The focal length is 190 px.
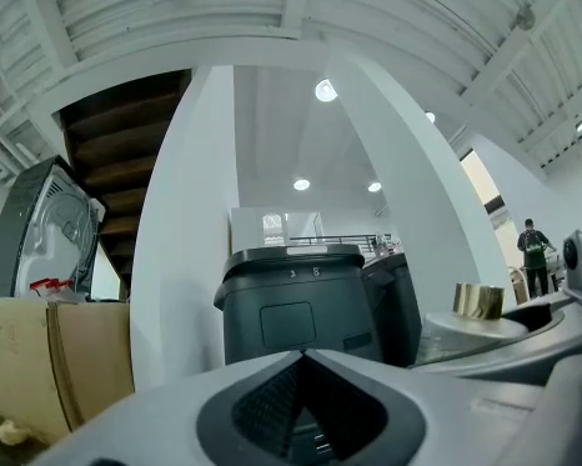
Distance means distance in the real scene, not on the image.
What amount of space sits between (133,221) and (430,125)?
2359 millimetres

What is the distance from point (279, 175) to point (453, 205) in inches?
214.06

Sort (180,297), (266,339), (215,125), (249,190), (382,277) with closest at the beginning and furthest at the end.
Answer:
1. (266,339)
2. (180,297)
3. (382,277)
4. (215,125)
5. (249,190)

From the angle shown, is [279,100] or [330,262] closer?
[330,262]

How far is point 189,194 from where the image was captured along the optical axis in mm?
726

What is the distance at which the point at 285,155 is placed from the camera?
5096 millimetres

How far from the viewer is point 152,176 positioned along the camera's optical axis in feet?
1.91

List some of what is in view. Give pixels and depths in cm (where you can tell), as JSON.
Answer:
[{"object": "white pillar", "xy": [185, 233], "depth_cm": 66.0}, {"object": "gold cap", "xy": [480, 300]}, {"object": "cardboard box", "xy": [54, 356]}, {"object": "person", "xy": [533, 250]}]

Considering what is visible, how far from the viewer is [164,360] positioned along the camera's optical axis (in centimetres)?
35.8

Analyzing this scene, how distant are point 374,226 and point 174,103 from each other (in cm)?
656.4

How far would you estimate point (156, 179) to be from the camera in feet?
1.90

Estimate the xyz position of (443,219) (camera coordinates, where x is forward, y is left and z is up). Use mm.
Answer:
(440, -418, 50)

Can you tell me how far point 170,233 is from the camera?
0.53 m

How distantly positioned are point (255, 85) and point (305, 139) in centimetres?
179.4

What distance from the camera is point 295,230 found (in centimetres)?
600.8

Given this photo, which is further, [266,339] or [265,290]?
[265,290]

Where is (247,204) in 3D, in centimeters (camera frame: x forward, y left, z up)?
(601.3, 136.6, 93.0)

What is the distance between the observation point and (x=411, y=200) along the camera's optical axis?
1.848 ft
